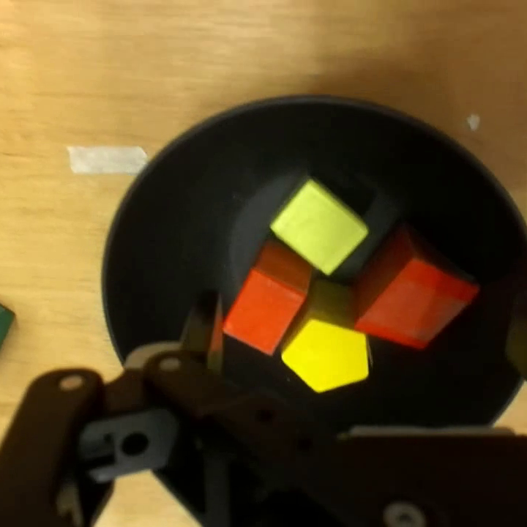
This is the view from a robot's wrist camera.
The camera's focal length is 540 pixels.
With the gripper opened to 3.1 inches, will the yellow block near (316, 224) fit between the fingers? -> yep
What's the depth of the red block near (263, 309) in this frame? Tell me briefly. -> Approximately 9 inches.
Give me the depth of the whitish tape scrap near (94, 159). Tell me briefly. -> Close to 10 inches.
